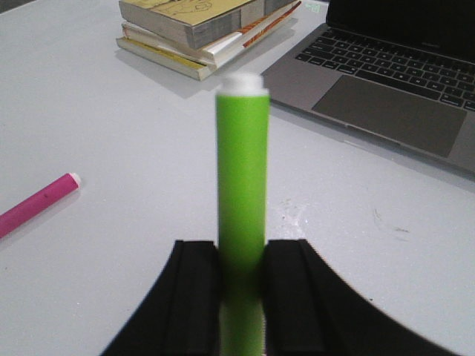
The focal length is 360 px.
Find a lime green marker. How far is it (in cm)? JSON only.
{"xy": [241, 98], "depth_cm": 8.9}
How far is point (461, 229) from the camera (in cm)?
29.0
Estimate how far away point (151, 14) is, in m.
0.446
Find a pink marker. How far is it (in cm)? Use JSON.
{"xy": [68, 183], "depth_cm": 31.5}
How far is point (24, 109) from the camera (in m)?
0.417
